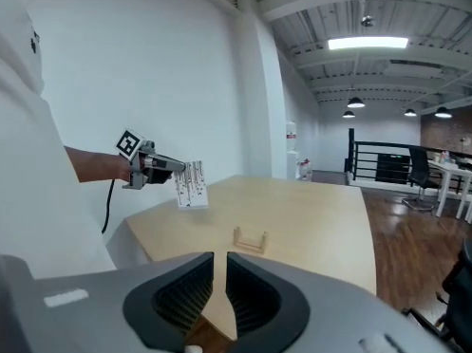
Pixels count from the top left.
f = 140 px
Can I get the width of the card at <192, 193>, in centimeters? 8.3 centimeters
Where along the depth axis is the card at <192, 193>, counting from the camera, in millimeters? 393 millimeters
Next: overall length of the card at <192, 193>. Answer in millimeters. 127 millimeters
